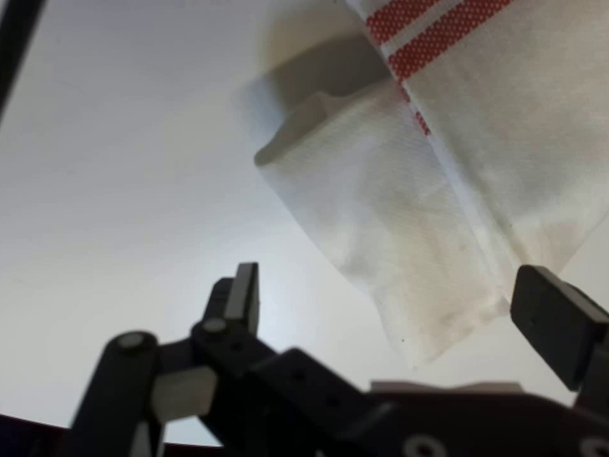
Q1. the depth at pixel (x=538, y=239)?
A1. 8.5 in

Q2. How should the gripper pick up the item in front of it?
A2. Pinch a loose edge or corner gently.

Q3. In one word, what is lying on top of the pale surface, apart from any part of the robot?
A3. Cloth

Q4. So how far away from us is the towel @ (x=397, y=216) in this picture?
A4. 8.2 in

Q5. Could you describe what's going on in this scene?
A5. A black robotic gripper is held over a plain, pale surface, its fingers reaching in from the bottom of the view. Near it lies a loosely folded white cloth with red stripes.

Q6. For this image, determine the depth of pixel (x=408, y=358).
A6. 10.2 in

